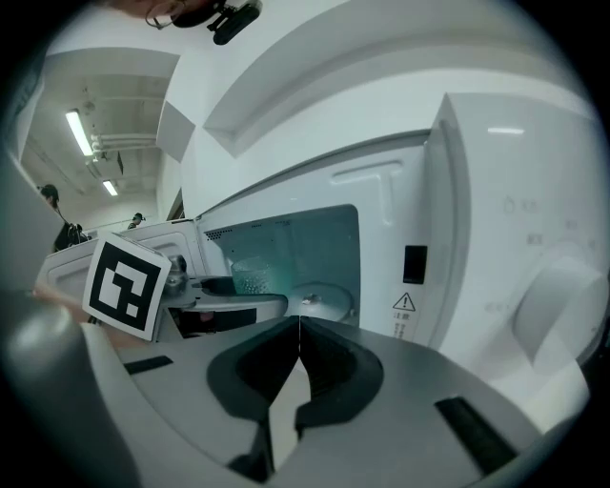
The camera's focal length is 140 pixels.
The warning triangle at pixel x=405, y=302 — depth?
0.072 meters
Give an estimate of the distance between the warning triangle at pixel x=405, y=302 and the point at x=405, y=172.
0.072 meters
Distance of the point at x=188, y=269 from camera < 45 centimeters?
Yes
